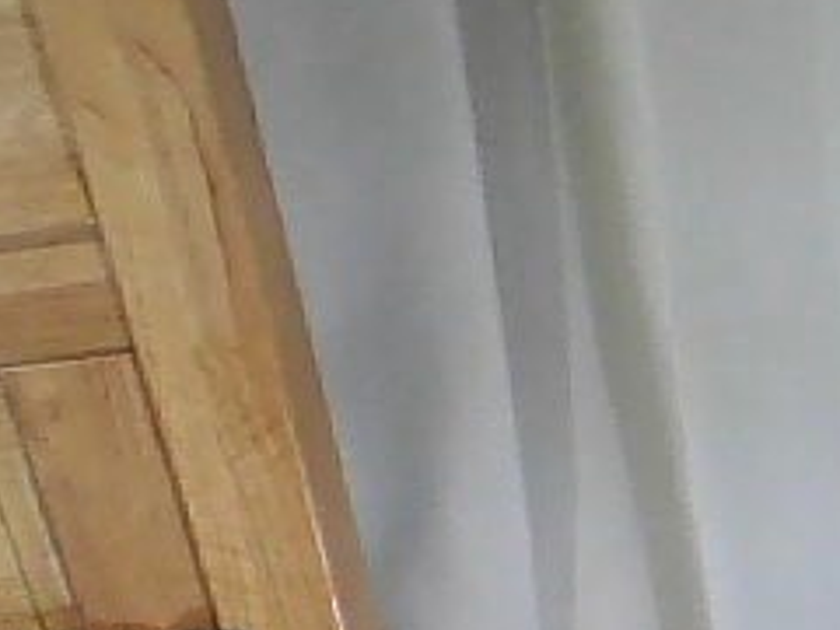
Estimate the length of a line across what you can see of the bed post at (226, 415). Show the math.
Physical size ≈ 7.6 cm
Edge pixels: (161, 432), (321, 392)
Apparent size = √((321 − 161)² + (432 − 392)²) = 165 px
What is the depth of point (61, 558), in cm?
82.8
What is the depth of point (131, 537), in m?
0.82
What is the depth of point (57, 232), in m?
0.74
